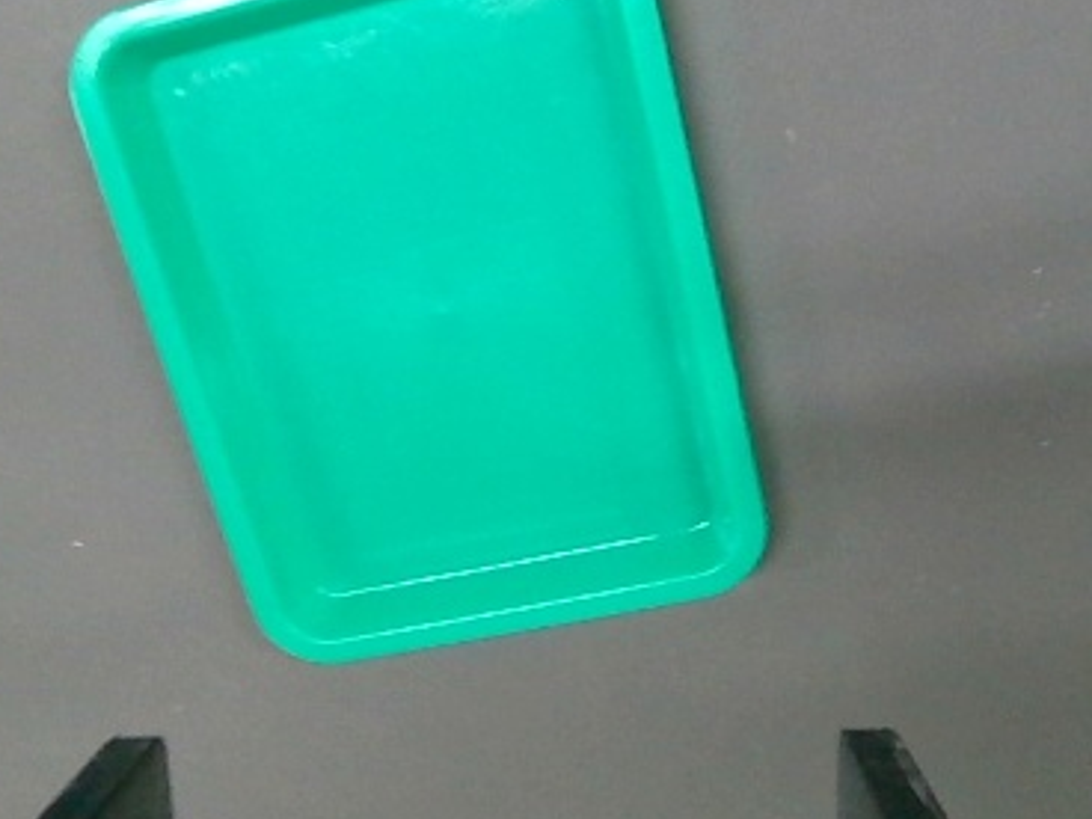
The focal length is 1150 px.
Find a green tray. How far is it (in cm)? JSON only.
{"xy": [390, 161], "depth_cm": 54.0}
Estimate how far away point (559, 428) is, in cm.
57.4
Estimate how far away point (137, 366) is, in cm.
58.1
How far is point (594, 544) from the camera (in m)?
0.592
